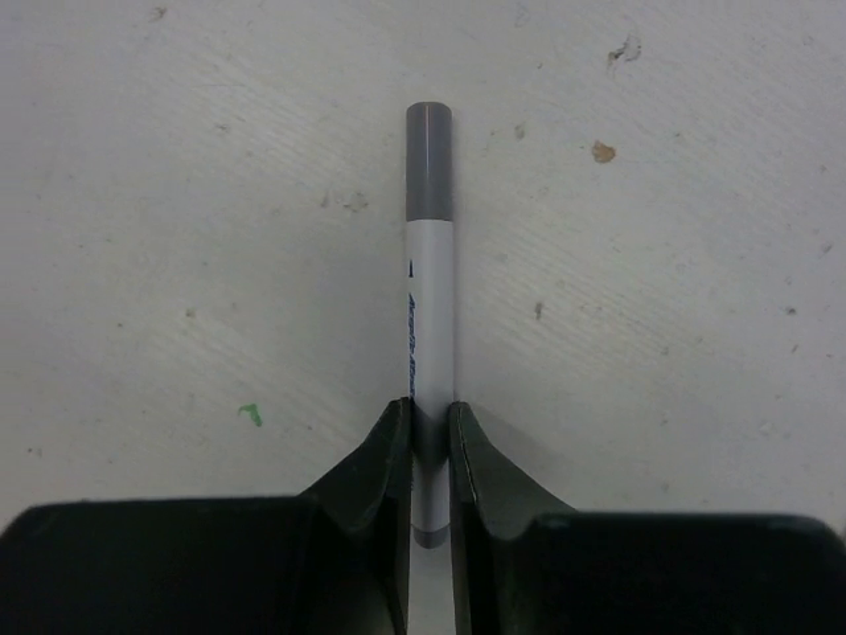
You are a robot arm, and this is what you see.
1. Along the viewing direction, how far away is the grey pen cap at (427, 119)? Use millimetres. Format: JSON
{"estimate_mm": 136}
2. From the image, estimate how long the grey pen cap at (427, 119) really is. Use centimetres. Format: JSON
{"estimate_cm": 3.0}
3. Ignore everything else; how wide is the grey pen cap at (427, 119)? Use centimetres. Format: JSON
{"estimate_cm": 1.2}
